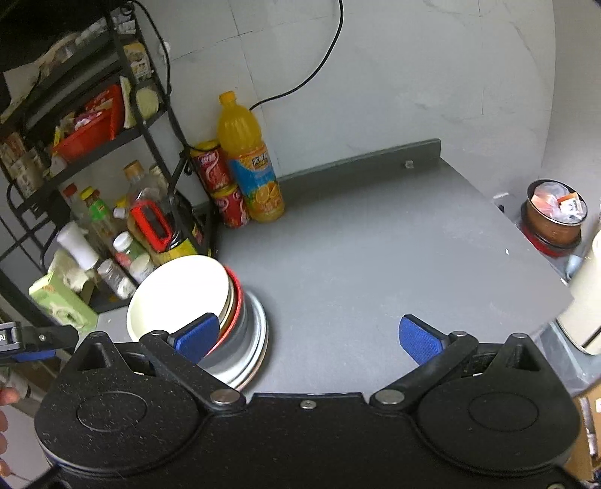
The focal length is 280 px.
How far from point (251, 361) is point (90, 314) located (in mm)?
454

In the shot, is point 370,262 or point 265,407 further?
point 370,262

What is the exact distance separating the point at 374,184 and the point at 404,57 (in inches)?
12.39

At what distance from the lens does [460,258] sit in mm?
429

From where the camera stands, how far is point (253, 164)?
0.509 m

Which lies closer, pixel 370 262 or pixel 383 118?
pixel 370 262

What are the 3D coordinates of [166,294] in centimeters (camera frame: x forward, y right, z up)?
(35.3, -19.8, -6.1)

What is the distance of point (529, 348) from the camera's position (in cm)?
6.9

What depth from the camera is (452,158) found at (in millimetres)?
687

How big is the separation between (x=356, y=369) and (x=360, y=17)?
637mm

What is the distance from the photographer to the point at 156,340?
8.0 centimetres

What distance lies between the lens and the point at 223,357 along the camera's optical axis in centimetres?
33.0

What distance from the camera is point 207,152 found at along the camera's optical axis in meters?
0.503

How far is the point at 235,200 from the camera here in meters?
0.577

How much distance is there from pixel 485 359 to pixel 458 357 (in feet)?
0.051

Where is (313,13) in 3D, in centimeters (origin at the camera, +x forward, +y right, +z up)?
(40.1, 1.1, 46.2)

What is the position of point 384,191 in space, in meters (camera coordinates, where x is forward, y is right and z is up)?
(0.602, 0.171, 0.131)

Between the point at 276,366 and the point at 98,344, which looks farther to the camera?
the point at 276,366

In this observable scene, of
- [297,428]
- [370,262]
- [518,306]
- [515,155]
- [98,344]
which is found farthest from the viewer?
[515,155]

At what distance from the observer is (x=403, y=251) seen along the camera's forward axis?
471 mm

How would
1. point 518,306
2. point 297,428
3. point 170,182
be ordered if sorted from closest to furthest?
point 297,428 < point 518,306 < point 170,182

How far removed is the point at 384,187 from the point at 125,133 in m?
0.533

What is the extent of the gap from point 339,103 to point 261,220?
31.1 centimetres
